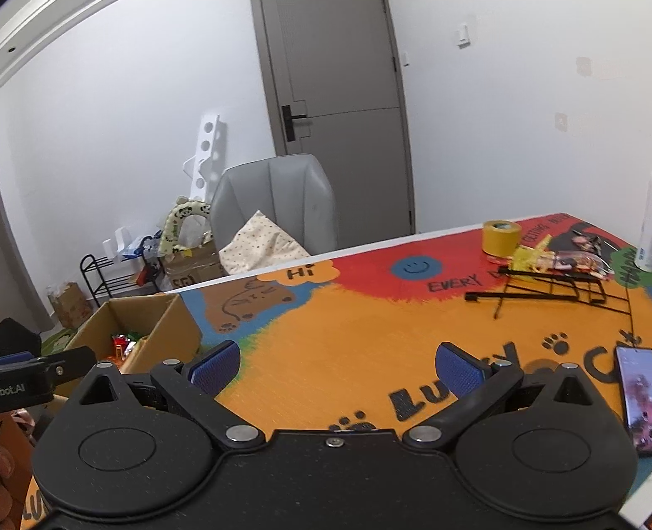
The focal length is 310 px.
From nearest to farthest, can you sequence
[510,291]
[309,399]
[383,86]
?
[309,399] < [510,291] < [383,86]

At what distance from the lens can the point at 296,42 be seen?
5.119ft

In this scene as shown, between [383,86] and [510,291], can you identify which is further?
[383,86]

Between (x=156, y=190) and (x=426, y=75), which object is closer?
(x=426, y=75)

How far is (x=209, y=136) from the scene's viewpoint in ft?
5.543

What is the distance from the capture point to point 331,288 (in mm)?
529

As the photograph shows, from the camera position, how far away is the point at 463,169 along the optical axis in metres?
1.323

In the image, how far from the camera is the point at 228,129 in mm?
1751

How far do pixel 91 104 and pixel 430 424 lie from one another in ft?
8.106

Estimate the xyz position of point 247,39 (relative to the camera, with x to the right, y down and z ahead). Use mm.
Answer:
(-495, -1392, 1513)

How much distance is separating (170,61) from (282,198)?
4.559ft

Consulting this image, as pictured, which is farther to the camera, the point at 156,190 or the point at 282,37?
the point at 156,190

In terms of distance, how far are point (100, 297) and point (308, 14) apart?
100.44 inches

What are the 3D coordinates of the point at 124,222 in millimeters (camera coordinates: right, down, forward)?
(-1435, -307, 1878)

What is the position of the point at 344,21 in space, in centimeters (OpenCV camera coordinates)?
(10.4, -153.3, 152.5)

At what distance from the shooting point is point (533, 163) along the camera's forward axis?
2.695 ft

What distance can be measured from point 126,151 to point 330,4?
163.0cm

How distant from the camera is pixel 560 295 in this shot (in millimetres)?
374

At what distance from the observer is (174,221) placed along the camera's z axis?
157.8 centimetres

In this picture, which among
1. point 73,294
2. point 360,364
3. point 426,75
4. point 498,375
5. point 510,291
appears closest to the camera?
point 498,375

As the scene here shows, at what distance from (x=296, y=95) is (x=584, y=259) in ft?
5.834

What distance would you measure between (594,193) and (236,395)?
926 millimetres

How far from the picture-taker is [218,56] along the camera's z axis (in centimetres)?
153.3
